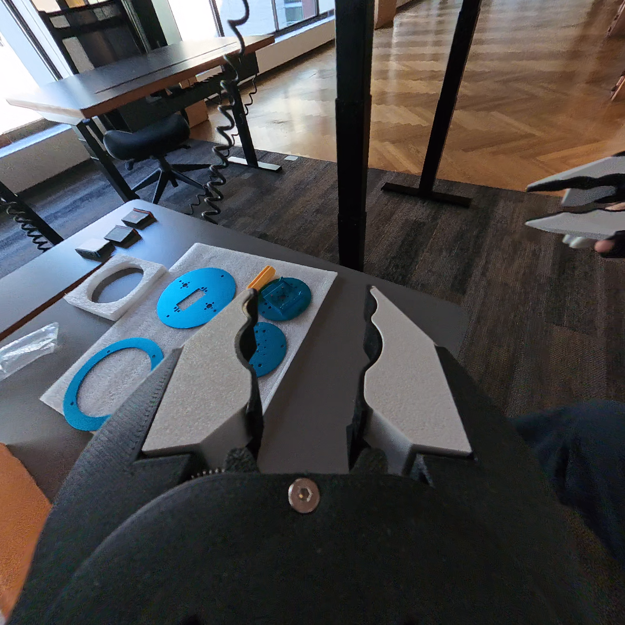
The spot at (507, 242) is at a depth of 1375 mm.
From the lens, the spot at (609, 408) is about 355 mm away.
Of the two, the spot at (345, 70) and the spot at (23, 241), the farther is the spot at (23, 241).
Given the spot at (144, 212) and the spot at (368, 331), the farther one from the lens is the spot at (144, 212).
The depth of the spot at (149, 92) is 1121 mm.
